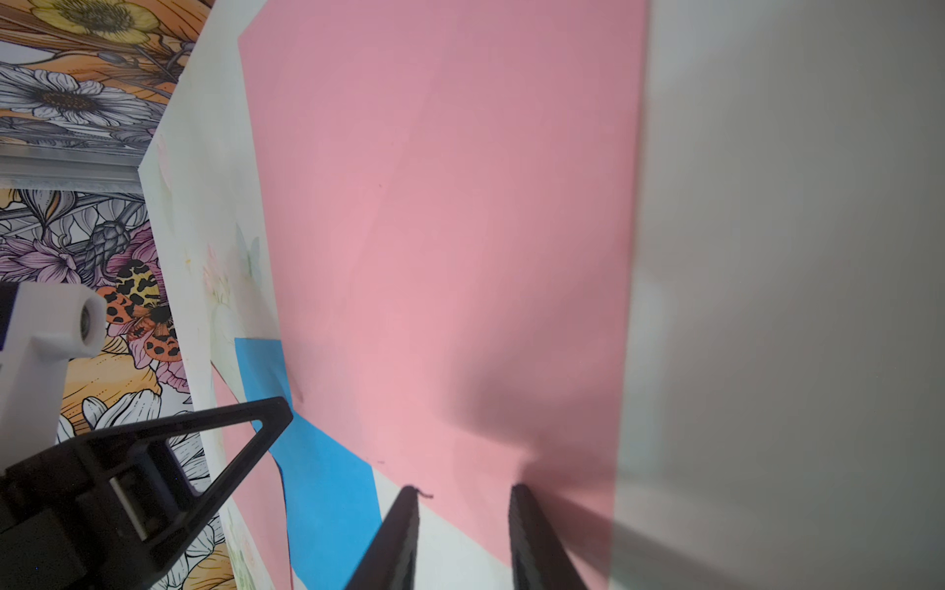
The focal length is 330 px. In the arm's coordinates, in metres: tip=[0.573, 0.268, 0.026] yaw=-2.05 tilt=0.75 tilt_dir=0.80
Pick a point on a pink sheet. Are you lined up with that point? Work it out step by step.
Pink sheet: pixel (444, 121)
Going straight down, the gripper lands at: (493, 471)
Error right in the picture ≈ -0.015 m
Error up in the picture ≈ 0.095 m
Picture right, in the arm's axes = (cos(yaw), sin(yaw)) = (cos(-2.05), sin(-2.05)) = (-0.461, -0.887)
Picture up, in the arm's axes = (-sin(yaw), cos(yaw)) = (0.887, -0.461)
Move = error right × picture right + error up × picture up = -0.015 × (-0.461, -0.887) + 0.095 × (0.887, -0.461) = (0.091, -0.030) m
Target = tip + move = (0.573, 0.268) + (0.091, -0.030) = (0.664, 0.238) m
Distance to move = √(0.091² + (-0.030)²) = 0.096 m
Lined up (within 0.02 m)? 0.096 ≥ 0.02, so no
